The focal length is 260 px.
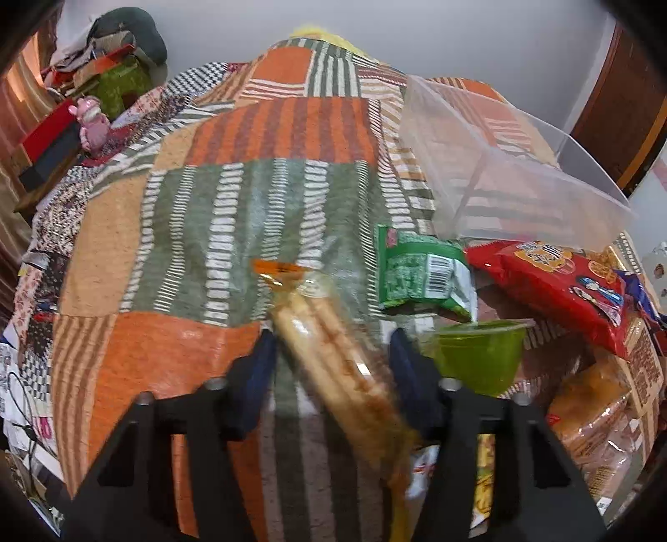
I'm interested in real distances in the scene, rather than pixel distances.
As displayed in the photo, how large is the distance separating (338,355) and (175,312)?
10.8 cm

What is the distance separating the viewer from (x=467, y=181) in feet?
0.414

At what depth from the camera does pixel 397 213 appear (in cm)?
18.4

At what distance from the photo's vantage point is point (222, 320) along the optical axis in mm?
140

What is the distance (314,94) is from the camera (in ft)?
1.333

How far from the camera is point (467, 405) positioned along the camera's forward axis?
6.1 cm

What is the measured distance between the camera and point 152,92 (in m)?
0.610

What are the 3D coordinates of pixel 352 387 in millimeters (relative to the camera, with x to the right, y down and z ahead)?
(7, 44, 88)

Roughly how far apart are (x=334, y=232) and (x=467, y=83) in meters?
0.712

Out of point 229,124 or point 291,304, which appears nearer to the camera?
point 291,304

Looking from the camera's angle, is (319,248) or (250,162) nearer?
(319,248)

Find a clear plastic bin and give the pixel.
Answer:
(500, 167)

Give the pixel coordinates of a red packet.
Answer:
(563, 284)

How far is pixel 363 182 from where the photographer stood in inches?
7.22

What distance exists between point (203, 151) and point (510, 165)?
0.734 feet

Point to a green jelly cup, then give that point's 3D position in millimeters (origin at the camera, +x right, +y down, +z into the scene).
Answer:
(480, 355), at (64, 38, 95)

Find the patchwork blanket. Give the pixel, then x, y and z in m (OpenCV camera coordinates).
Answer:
(188, 234), at (-0.102, -0.025, 0.156)

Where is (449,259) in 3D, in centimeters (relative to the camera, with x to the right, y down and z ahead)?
(6.6, -0.6, 13.7)

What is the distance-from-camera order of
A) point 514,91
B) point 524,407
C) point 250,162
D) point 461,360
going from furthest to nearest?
point 514,91, point 250,162, point 461,360, point 524,407

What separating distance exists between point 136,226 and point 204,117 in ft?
0.874

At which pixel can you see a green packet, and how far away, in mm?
[421, 275], 136 mm

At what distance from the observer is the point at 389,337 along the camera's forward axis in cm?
13.3
